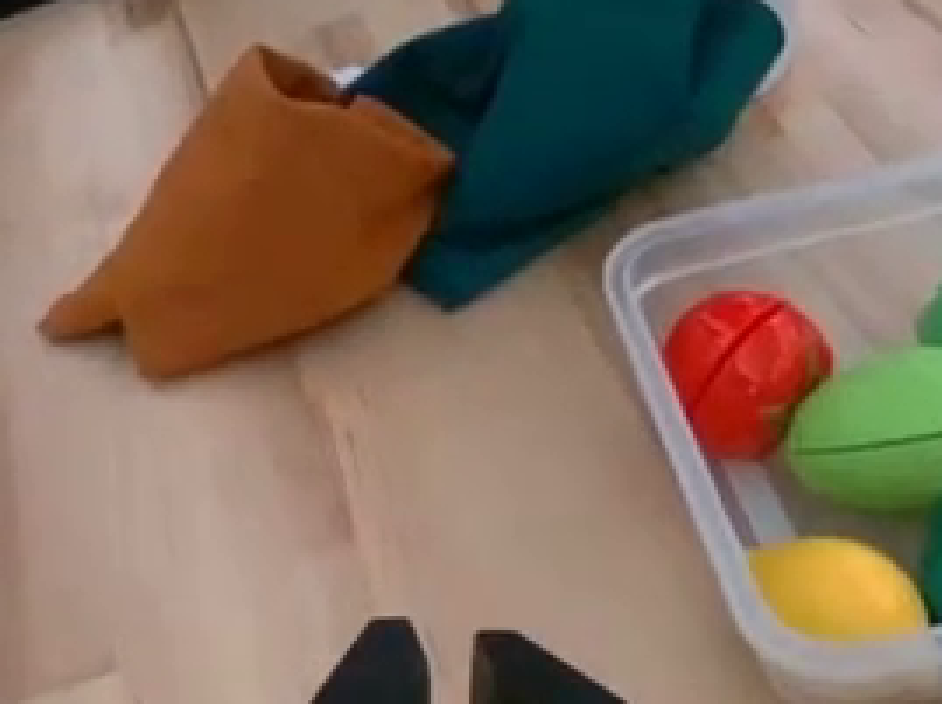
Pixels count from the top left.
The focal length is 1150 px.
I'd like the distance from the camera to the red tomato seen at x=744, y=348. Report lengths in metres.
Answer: 0.357
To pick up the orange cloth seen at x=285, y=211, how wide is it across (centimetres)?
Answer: 9.6
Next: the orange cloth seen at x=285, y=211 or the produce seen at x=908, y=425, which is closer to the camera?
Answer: produce
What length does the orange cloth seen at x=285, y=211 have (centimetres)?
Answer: 14.0
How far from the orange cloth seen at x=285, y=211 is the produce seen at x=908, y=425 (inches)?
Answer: 9.2
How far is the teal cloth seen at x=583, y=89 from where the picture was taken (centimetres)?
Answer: 44.1
